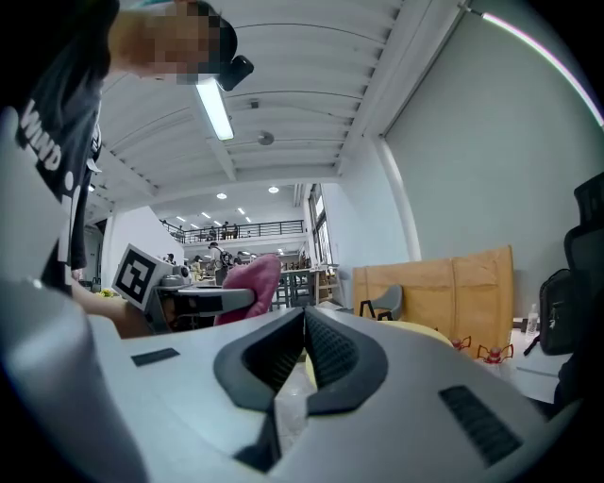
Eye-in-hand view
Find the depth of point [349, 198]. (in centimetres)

Estimated at 242.3cm.

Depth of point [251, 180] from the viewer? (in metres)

It's about 2.420m away.

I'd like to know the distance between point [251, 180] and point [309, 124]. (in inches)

Estimated: 54.1in.

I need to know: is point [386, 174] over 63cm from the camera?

yes

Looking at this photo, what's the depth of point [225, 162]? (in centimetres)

196.8cm or so.

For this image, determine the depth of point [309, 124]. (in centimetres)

170.4cm.

